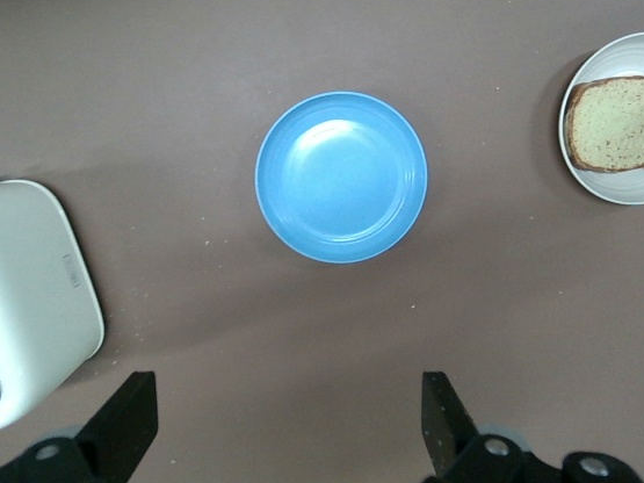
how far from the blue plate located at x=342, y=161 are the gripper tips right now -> The fingertips are 0.388 metres from the blue plate located at x=342, y=161.
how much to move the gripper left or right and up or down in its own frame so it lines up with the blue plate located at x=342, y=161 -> The alignment correction needed for the blue plate located at x=342, y=161 in the gripper frame is 0.037 metres to the right and 0.086 metres up.
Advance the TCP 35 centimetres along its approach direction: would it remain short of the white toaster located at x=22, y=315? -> No.
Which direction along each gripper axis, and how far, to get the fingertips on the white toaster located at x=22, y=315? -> The hand-frame displacement from the fingertips to the white toaster located at x=22, y=315 is 0.266 metres to the left, 0.057 metres down and 0.246 metres forward.
